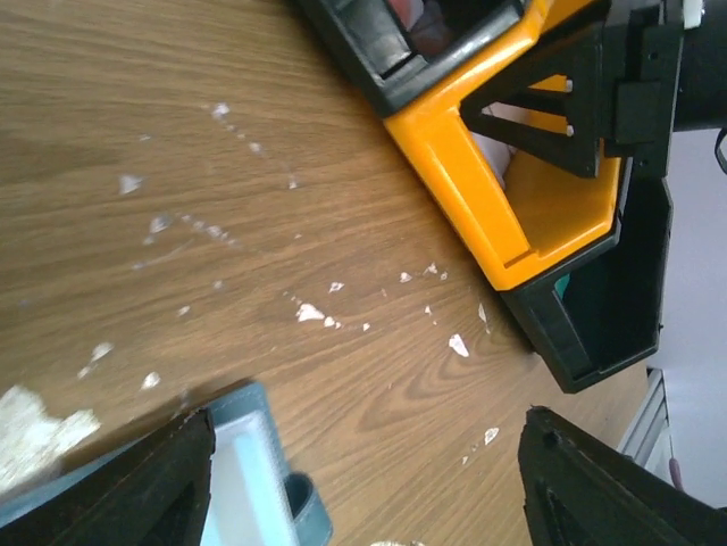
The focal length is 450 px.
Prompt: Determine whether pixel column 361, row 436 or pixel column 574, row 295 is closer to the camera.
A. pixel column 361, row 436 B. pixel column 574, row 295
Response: A

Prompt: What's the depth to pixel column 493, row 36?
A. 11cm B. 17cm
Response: B

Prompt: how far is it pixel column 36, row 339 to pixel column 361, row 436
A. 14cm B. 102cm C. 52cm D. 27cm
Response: A

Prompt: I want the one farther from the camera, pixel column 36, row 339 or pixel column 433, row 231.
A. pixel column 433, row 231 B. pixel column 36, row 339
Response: A

